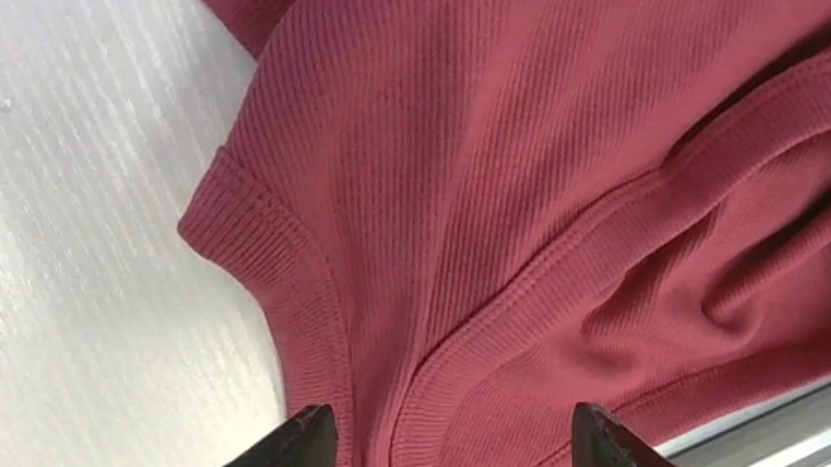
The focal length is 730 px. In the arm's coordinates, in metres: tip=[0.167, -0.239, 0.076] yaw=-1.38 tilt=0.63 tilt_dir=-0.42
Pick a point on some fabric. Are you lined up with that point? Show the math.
Fabric: at (669, 156)
Going straight down, the gripper lands at: (388, 348)
Error right in the image ≈ 0.085 m
Error up in the image ≈ 0.043 m
Image right, in the arm's axes = (cos(yaw), sin(yaw)) = (cos(-1.38), sin(-1.38)) = (0.190, -0.982)
Image up, in the arm's axes = (-sin(yaw), cos(yaw)) = (0.982, 0.190)
Move = error right × image right + error up × image up = 0.085 × (0.190, -0.982) + 0.043 × (0.982, 0.190) = (0.058, -0.075) m
Target = tip + move = (0.167, -0.239) + (0.058, -0.075) = (0.225, -0.314) m
Length of the move = √(0.058² + (-0.075)²) = 0.095 m
Lined up (within 0.02 m)? 0.095 ≥ 0.02, so no
